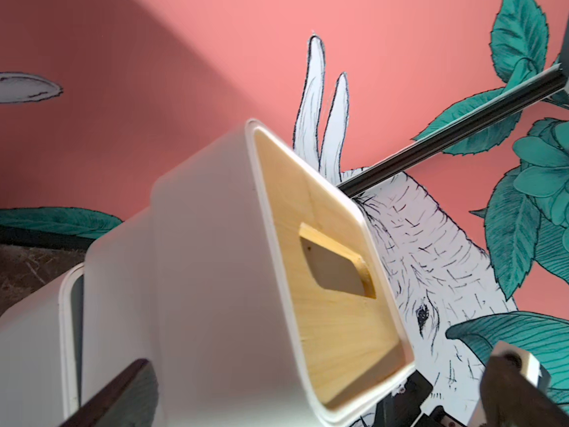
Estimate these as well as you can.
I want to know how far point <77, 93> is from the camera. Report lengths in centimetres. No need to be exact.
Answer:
41 cm
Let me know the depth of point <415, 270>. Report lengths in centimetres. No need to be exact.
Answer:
72 cm
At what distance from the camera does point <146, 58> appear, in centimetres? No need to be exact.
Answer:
40 cm
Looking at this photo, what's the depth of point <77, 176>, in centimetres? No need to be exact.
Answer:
54 cm
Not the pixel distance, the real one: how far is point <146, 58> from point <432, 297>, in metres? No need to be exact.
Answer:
0.66 m
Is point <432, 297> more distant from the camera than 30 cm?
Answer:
yep
